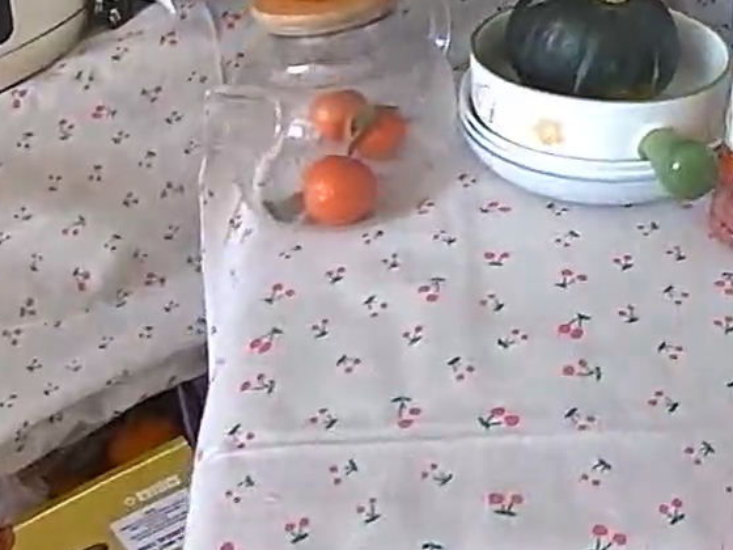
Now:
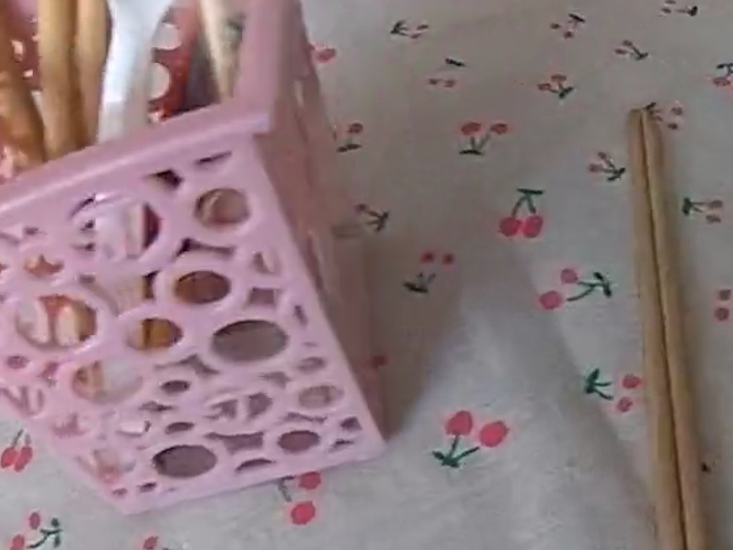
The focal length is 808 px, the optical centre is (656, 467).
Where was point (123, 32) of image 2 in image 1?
out of view
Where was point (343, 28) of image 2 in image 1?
out of view
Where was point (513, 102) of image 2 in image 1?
out of view
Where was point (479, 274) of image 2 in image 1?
out of view
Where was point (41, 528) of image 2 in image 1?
out of view
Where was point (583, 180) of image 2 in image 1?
out of view
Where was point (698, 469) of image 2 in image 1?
out of view
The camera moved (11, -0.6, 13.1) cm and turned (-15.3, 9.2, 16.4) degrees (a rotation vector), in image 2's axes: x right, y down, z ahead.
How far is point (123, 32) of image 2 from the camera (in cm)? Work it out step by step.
Match in image 1: out of view, so can't triangulate
Estimated depth ≈ 9.9 cm
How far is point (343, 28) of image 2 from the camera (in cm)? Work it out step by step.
Match in image 1: out of view, so can't triangulate
Estimated depth ≈ 22.8 cm
